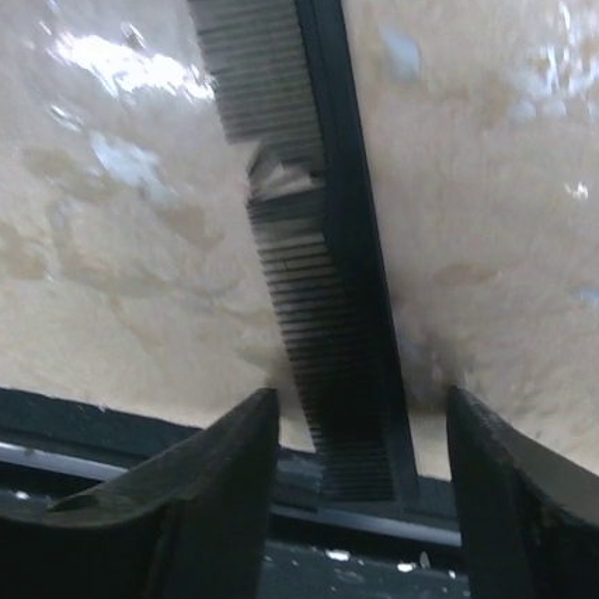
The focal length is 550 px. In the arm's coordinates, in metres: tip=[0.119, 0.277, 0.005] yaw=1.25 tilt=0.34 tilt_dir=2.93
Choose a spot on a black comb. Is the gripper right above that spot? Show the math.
Black comb: at (274, 45)
Spot straight below the gripper: (362, 399)
Gap right in the picture ≈ -0.016 m
Gap up in the picture ≈ 0.085 m
Picture right, in the arm's axes = (cos(yaw), sin(yaw)) = (cos(1.25), sin(1.25)) = (0.315, 0.949)
Picture up, in the arm's axes = (-sin(yaw), cos(yaw)) = (-0.949, 0.315)
Move = gap right * picture right + gap up * picture up = -0.016 * (0.315, 0.949) + 0.085 * (-0.949, 0.315) = (-0.086, 0.012) m
Goal = tip + move = (0.119, 0.277) + (-0.086, 0.012) = (0.033, 0.289) m
Distance to move = sqrt((-0.086)^2 + 0.012^2) = 0.087 m
Lined up (within 0.02 m)? 0.087 >= 0.02, so no
